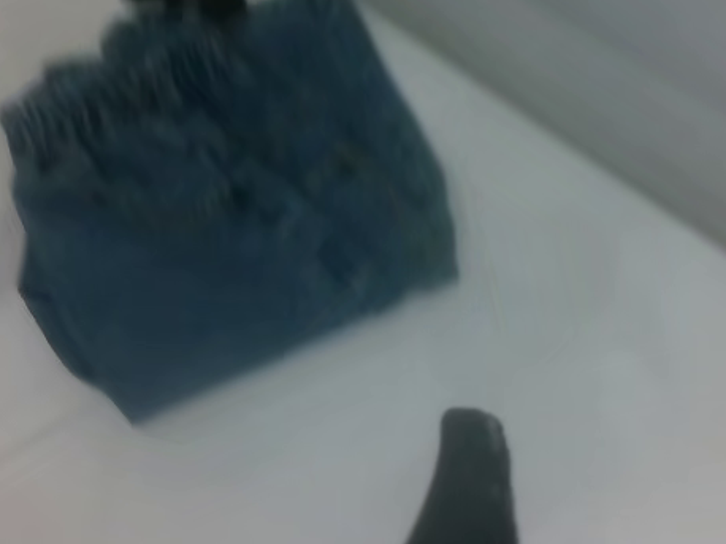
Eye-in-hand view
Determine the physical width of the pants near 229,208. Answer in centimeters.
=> 28.8cm, roughly.
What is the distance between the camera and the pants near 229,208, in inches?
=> Close to 25.6in.
